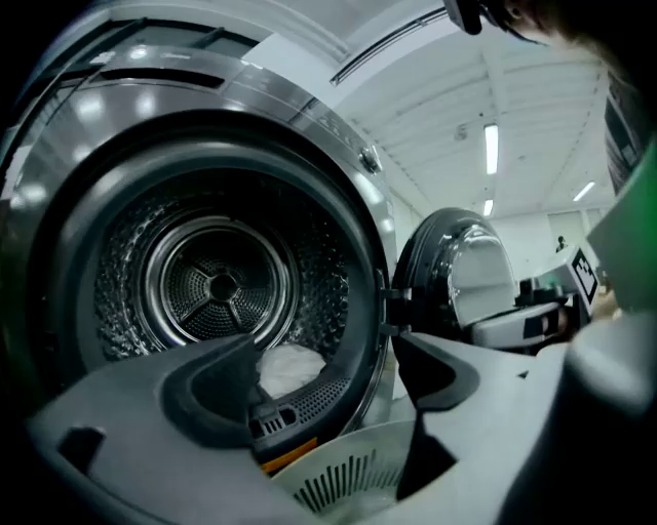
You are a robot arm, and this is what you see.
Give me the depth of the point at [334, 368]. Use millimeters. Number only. 261
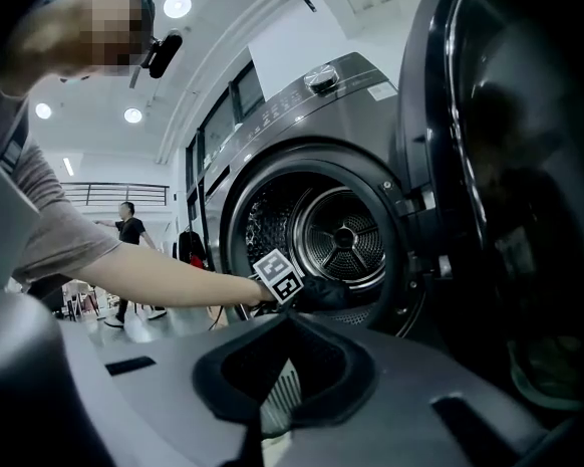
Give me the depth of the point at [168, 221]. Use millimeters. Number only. 3959
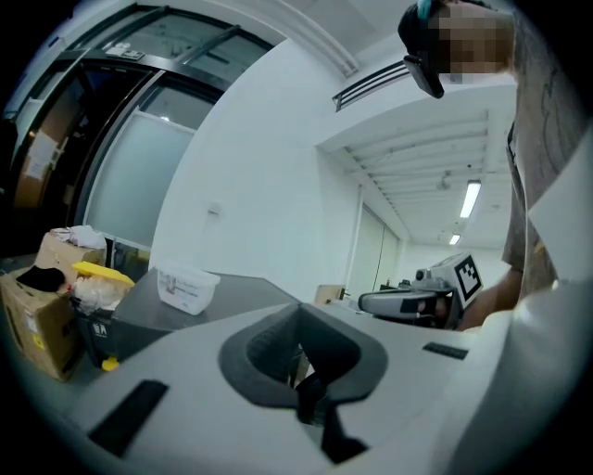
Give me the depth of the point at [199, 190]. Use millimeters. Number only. 888
